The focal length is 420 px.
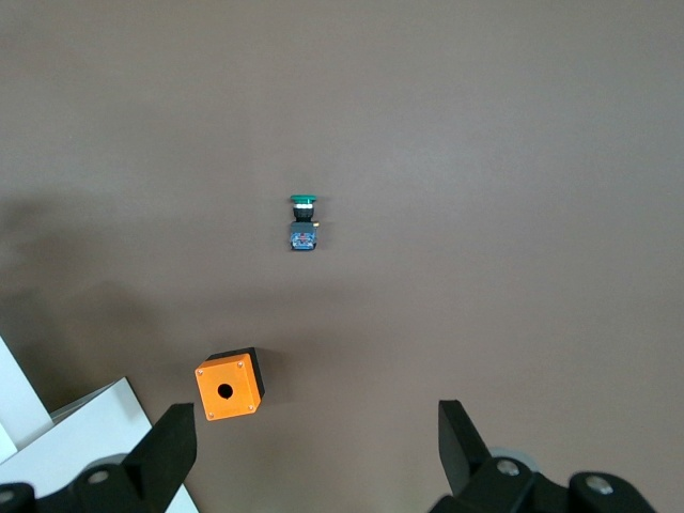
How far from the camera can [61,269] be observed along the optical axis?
25.14 inches

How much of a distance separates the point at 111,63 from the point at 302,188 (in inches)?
13.14

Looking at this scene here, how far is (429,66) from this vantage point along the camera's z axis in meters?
0.582

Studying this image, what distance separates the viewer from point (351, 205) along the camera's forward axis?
60.9 cm

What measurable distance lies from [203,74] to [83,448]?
529 mm

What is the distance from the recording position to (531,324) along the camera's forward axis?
2.031ft

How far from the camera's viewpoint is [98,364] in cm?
65.4

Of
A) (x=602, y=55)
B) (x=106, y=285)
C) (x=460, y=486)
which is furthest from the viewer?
(x=106, y=285)

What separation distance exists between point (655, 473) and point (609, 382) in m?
0.167

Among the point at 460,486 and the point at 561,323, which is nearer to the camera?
the point at 460,486

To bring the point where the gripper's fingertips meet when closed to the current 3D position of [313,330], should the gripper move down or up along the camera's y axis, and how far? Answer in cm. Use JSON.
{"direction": "down", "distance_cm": 5.1}

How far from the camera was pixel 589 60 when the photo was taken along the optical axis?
0.572m

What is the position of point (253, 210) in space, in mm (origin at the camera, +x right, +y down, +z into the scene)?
(-135, -72, 616)

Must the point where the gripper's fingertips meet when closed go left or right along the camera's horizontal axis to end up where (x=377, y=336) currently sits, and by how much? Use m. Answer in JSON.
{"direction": "right", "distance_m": 0.061}

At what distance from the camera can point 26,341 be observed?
0.654 metres

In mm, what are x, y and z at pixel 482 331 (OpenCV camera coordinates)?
(208, 111, 623)

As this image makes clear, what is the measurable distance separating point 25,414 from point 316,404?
374mm

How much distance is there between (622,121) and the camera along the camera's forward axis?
58.0 centimetres

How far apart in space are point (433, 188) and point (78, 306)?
57.7cm

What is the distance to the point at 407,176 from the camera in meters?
0.601

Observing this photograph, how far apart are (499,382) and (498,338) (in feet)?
0.228

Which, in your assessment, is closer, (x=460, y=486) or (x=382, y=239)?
(x=460, y=486)

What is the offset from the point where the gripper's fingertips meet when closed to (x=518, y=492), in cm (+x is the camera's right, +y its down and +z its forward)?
(5.1, -0.5, -6.8)

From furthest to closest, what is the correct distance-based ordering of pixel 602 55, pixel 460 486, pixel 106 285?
1. pixel 106 285
2. pixel 602 55
3. pixel 460 486

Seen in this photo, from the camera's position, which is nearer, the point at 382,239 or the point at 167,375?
the point at 382,239

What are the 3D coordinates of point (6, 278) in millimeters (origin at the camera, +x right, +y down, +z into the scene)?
(-530, 32, 643)

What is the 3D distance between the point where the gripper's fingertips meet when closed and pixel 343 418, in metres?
0.522
